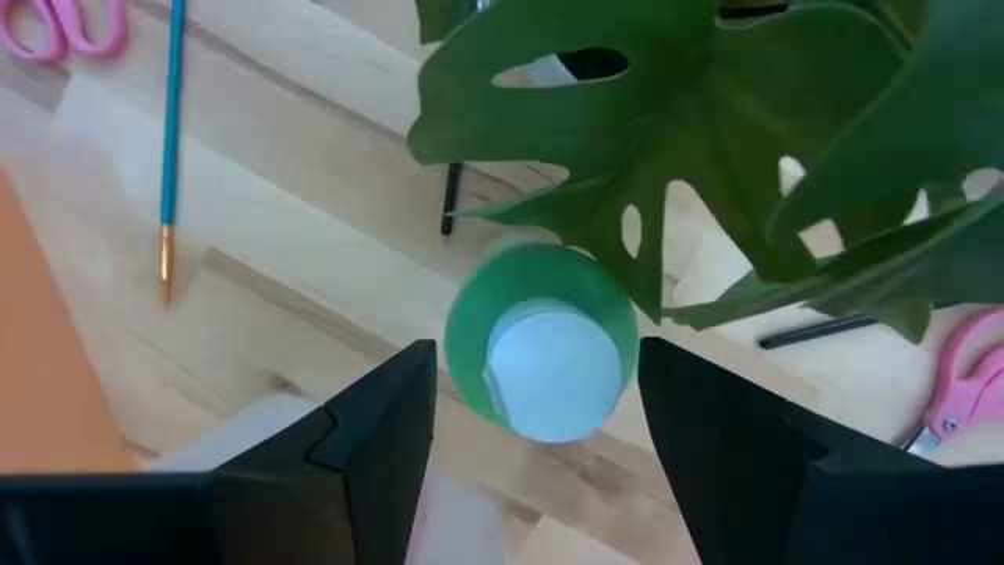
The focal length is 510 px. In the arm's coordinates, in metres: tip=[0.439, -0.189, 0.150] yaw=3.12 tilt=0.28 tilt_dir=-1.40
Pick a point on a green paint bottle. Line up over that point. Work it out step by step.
Green paint bottle: pixel (542, 353)
Spot straight below the gripper: (548, 365)
Offset right in the image ≈ -0.002 m
Offset up in the image ≈ 0.004 m
Image right, in the arm's axes = (cos(yaw), sin(yaw)) = (cos(3.12), sin(3.12)) = (-1.000, 0.022)
Image up, in the arm's axes = (-sin(yaw), cos(yaw)) = (-0.022, -1.000)
Move = offset right · image right + offset up · image up = -0.002 · (-1.000, 0.022) + 0.004 · (-0.022, -1.000) = (0.002, -0.004) m
Target = tip + move = (0.439, -0.189) + (0.002, -0.004) = (0.441, -0.193) m
Length of the move = √(0.002² + (-0.004)²) = 0.004 m
Already lined up (within 0.02 m)? 0.004 < 0.02, so yes
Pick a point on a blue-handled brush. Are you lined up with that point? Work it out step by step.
Blue-handled brush: pixel (170, 142)
Spot straight below the gripper: (548, 365)
Offset right in the image ≈ -0.186 m
Offset up in the image ≈ 0.075 m
Image right, in the arm's axes = (cos(yaw), sin(yaw)) = (cos(3.12), sin(3.12)) = (-1.000, 0.022)
Image up, in the arm's axes = (-sin(yaw), cos(yaw)) = (-0.022, -1.000)
Move = offset right · image right + offset up · image up = -0.186 · (-1.000, 0.022) + 0.075 · (-0.022, -1.000) = (0.184, -0.079) m
Target = tip + move = (0.439, -0.189) + (0.184, -0.079) = (0.623, -0.268) m
Length of the move = √(0.184² + (-0.079)²) = 0.200 m
Lined up (within 0.02 m)? 0.200 ≥ 0.02, so no
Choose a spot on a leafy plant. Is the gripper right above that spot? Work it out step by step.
Leafy plant: pixel (753, 142)
Spot straight below the gripper: (548, 365)
Offset right in the image ≈ 0.034 m
Offset up in the image ≈ 0.044 m
Image right, in the arm's axes = (cos(yaw), sin(yaw)) = (cos(3.12), sin(3.12)) = (-1.000, 0.022)
Image up, in the arm's axes = (-sin(yaw), cos(yaw)) = (-0.022, -1.000)
Move = offset right · image right + offset up · image up = 0.034 · (-1.000, 0.022) + 0.044 · (-0.022, -1.000) = (-0.035, -0.043) m
Target = tip + move = (0.439, -0.189) + (-0.035, -0.043) = (0.404, -0.232) m
Length of the move = √((-0.035)² + (-0.043)²) = 0.055 m
Lined up (within 0.02 m)? 0.055 ≥ 0.02, so no
